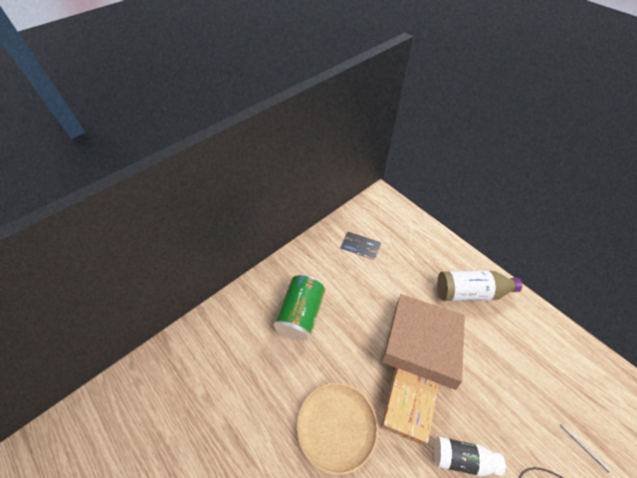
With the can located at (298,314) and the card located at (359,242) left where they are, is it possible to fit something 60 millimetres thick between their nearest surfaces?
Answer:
Yes
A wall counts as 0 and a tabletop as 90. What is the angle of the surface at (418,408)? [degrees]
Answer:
Approximately 90 deg
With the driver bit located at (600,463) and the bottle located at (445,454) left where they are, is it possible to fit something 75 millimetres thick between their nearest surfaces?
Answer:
Yes
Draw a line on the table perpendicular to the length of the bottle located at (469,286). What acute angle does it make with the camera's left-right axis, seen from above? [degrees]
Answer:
Approximately 89 deg
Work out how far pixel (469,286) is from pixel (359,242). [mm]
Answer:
Approximately 255 millimetres
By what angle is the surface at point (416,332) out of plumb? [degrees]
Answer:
Approximately 73 deg
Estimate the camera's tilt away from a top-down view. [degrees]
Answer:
Approximately 35 deg
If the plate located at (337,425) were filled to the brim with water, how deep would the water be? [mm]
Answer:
Approximately 12 millimetres
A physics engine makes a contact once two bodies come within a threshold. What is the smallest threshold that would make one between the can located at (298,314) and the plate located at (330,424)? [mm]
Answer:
Approximately 86 millimetres
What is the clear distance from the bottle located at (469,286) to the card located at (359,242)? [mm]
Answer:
Approximately 139 millimetres
